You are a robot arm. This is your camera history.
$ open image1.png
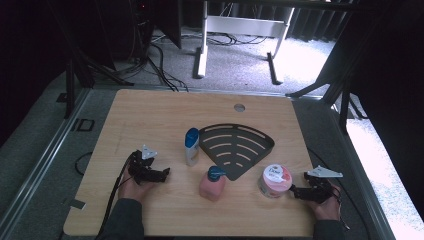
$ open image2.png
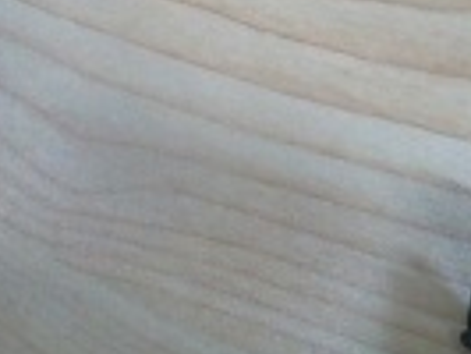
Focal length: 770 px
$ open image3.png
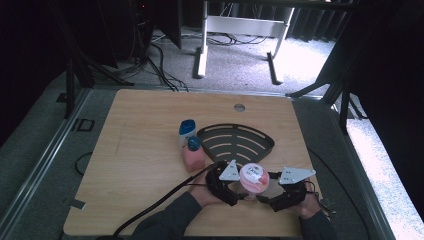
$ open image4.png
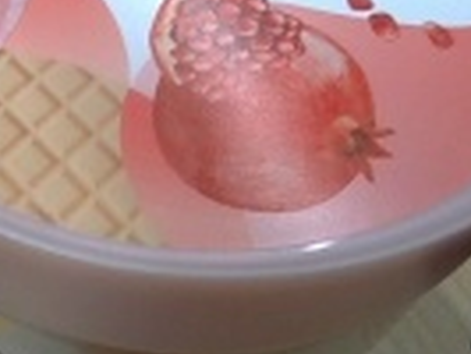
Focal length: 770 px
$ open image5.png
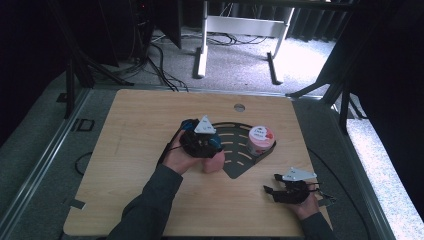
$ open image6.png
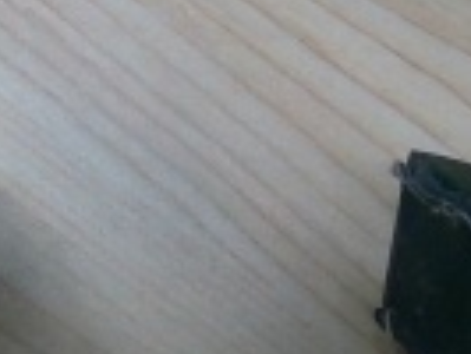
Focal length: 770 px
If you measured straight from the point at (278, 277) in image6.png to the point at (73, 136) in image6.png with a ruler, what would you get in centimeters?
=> 3.8 centimeters.
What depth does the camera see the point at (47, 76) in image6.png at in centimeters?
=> 12.4 centimeters.
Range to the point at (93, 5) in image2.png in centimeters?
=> 12.7 centimeters.
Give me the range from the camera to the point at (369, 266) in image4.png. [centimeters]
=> 6.5 centimeters.
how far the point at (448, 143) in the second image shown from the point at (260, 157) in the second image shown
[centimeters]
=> 2.9 centimeters.
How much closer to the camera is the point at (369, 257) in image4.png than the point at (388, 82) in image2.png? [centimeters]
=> 6.5 centimeters.
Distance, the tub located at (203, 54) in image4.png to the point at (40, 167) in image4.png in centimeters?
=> 1.9 centimeters.
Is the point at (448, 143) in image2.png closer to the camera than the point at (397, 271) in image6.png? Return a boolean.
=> False
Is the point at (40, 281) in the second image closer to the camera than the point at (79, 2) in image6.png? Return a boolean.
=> True
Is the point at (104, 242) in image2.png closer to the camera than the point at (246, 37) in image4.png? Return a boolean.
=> False
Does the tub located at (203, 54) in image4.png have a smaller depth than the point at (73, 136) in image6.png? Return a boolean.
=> True
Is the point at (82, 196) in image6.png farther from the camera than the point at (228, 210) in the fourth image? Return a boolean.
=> True
